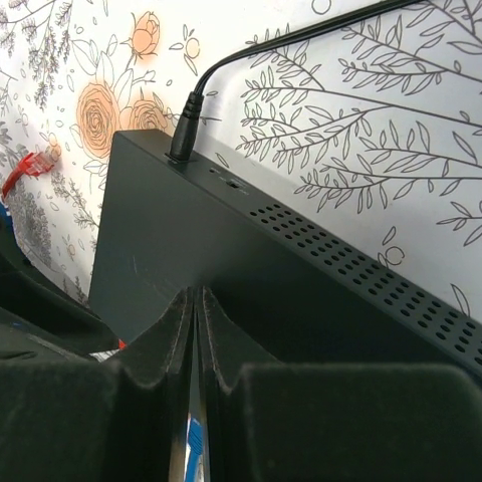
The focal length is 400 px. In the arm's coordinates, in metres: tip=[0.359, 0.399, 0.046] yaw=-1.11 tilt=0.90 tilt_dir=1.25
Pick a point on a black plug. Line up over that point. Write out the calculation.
Black plug: at (186, 130)
Going straight down, the gripper lands at: (241, 275)
Offset right in the picture ≈ -0.015 m
Offset up in the picture ≈ 0.060 m
Picture right, in the arm's axes = (cos(yaw), sin(yaw)) = (cos(-1.11), sin(-1.11)) = (0.445, -0.896)
Picture up, in the arm's axes = (-sin(yaw), cos(yaw)) = (0.896, 0.445)
Move = offset right × picture right + offset up × picture up = -0.015 × (0.445, -0.896) + 0.060 × (0.896, 0.445) = (0.047, 0.040) m
New position = tip + move = (0.359, 0.399) + (0.047, 0.040) = (0.406, 0.439) m
Length of the move = √(0.047² + 0.040²) = 0.062 m
Lined up already (within 0.02 m)? 0.062 ≥ 0.02, so no
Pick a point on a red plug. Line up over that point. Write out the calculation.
Red plug: at (34, 165)
Going straight down, the gripper lands at: (241, 275)
Offset right in the picture ≈ -0.147 m
Offset up in the picture ≈ 0.039 m
Picture right, in the arm's axes = (cos(yaw), sin(yaw)) = (cos(-1.11), sin(-1.11)) = (0.445, -0.896)
Picture up, in the arm's axes = (-sin(yaw), cos(yaw)) = (0.896, 0.445)
Move = offset right × picture right + offset up × picture up = -0.147 × (0.445, -0.896) + 0.039 × (0.896, 0.445) = (-0.030, 0.149) m
New position = tip + move = (0.359, 0.399) + (-0.030, 0.149) = (0.329, 0.548) m
Length of the move = √((-0.030)² + 0.149²) = 0.152 m
Lined up already (within 0.02 m)? 0.152 ≥ 0.02, so no
